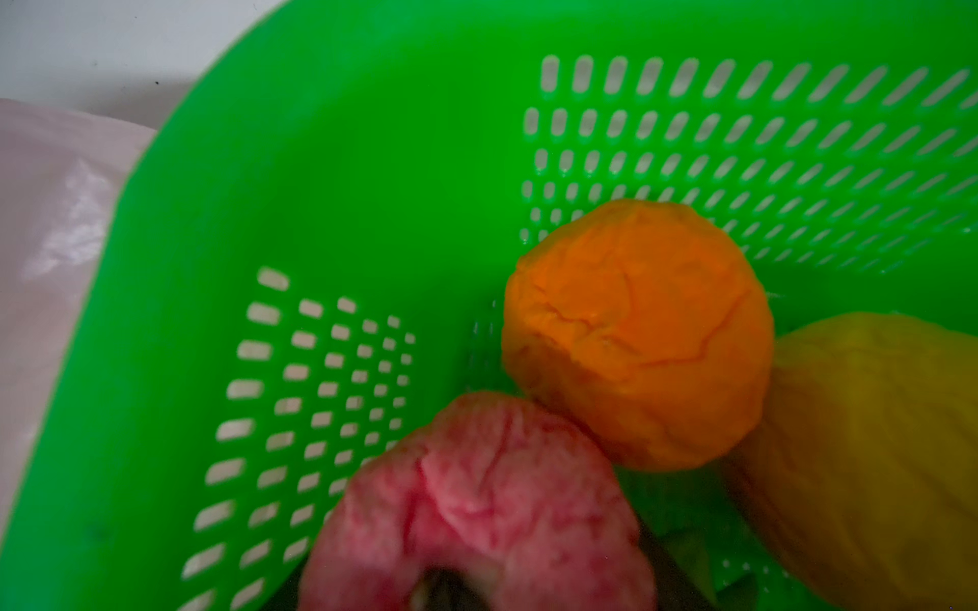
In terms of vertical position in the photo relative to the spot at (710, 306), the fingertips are further down.
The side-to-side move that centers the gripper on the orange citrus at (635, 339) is 3cm right.
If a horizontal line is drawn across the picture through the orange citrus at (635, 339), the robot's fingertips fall below it.
